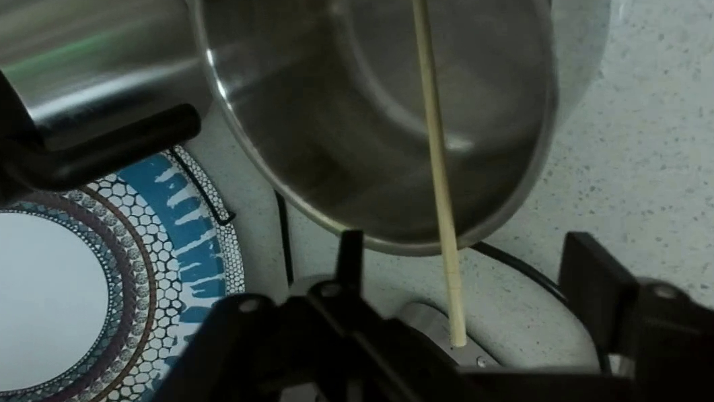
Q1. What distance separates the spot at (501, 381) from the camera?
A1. ~9.4 centimeters

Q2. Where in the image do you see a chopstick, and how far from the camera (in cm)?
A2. (437, 140), 21.4 centimeters

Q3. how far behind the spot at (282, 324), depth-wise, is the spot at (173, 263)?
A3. ~40.4 centimeters

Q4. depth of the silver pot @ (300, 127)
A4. ~27.7 centimeters

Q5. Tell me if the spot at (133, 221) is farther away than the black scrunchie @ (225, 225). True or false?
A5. Not in the image

